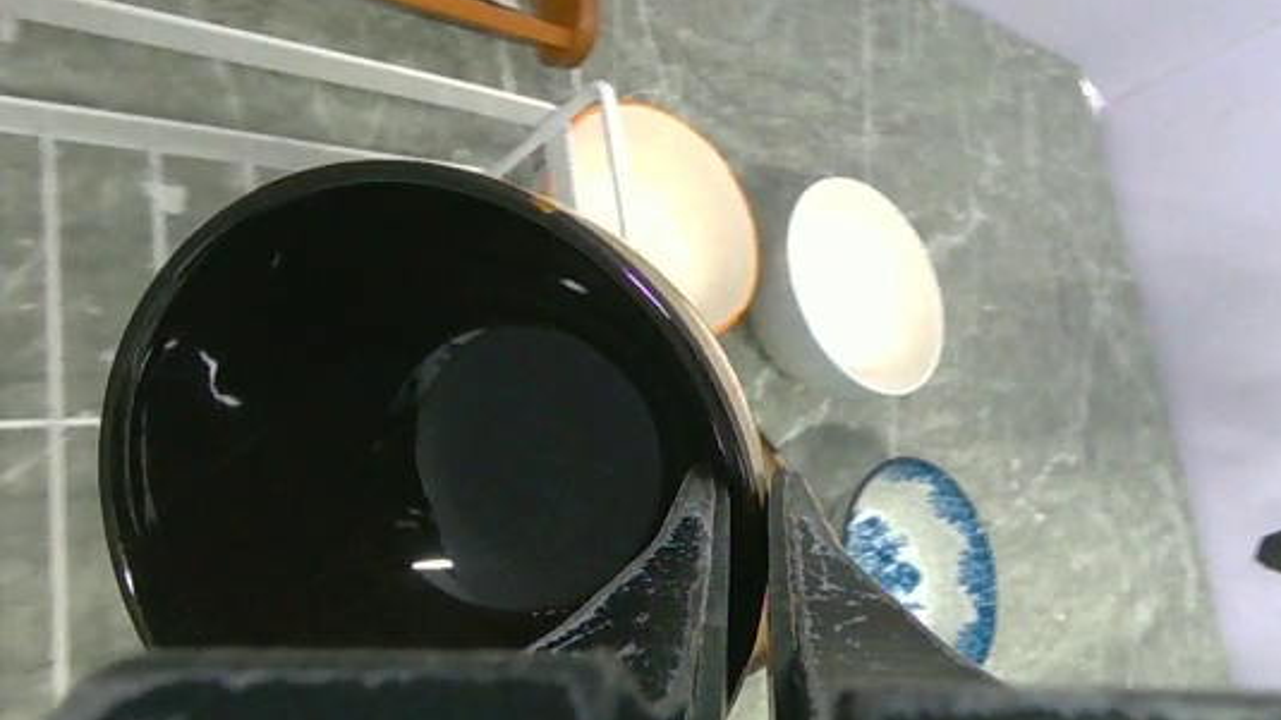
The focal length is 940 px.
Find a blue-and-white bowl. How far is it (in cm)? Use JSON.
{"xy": [913, 532], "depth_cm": 51.4}
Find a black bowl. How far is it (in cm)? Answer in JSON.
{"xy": [408, 412], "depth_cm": 18.8}
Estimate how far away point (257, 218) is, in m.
0.144
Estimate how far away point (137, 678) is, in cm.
3.5
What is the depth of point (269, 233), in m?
0.148
